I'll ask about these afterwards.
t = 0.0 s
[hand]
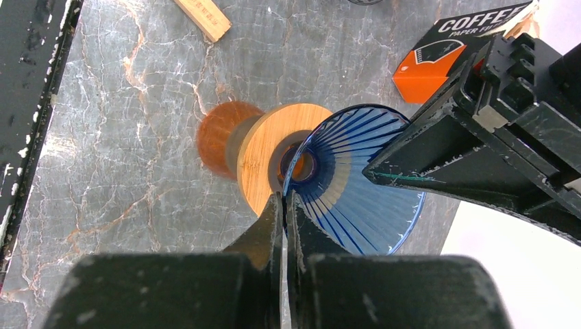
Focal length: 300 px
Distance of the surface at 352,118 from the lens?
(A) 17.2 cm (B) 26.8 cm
A
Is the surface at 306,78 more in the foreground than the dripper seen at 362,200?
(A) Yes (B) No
B
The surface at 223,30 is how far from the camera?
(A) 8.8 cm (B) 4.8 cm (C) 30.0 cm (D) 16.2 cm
C
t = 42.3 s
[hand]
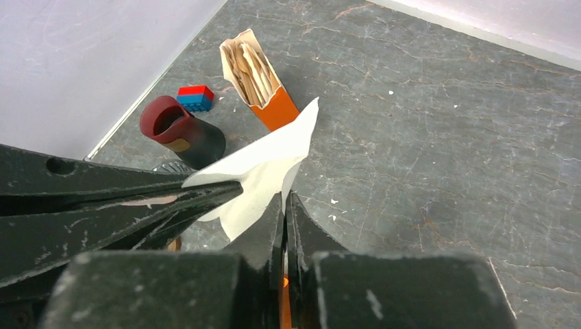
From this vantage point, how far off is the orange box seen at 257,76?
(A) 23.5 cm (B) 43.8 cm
B
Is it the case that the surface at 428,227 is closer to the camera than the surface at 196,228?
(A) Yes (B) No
A
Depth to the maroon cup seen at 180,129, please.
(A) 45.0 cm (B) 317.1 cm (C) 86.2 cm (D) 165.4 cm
A
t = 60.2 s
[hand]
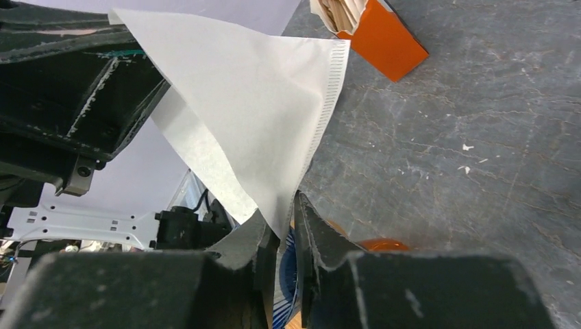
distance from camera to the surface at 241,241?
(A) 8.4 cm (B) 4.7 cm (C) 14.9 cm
A
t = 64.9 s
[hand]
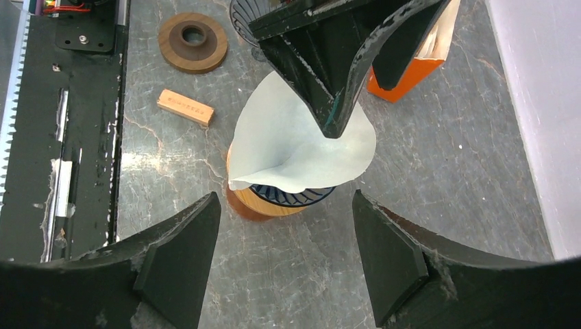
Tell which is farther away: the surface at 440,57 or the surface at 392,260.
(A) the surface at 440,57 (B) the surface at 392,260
A
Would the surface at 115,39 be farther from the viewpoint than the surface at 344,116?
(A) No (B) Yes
B
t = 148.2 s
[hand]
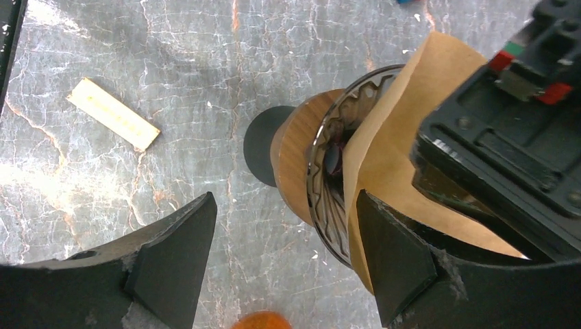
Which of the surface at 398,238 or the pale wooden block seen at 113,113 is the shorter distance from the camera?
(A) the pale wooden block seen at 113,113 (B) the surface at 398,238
B
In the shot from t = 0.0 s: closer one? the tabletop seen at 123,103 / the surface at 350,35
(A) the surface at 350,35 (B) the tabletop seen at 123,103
B
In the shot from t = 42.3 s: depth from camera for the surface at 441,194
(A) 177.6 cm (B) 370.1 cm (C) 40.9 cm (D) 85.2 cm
C
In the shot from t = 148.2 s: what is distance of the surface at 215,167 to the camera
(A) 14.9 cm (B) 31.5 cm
B
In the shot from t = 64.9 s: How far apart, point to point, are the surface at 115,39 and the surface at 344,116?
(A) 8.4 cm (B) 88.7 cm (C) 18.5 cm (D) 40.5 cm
D
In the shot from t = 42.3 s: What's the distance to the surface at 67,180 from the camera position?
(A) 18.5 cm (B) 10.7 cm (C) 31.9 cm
B
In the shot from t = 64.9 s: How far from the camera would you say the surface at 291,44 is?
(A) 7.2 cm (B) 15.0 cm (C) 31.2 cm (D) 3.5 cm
B
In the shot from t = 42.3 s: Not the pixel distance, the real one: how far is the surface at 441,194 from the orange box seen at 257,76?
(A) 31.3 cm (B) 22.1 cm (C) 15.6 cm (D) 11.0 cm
A
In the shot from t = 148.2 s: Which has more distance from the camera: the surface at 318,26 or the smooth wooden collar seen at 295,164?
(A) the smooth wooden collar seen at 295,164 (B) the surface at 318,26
B
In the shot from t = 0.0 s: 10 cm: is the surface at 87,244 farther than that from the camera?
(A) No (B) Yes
B
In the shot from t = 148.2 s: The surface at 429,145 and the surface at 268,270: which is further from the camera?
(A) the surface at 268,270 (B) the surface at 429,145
A
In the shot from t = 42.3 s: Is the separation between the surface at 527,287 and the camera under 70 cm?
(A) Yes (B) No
A
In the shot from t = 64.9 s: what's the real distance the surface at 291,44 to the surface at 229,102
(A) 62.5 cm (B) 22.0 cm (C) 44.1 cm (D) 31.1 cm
D
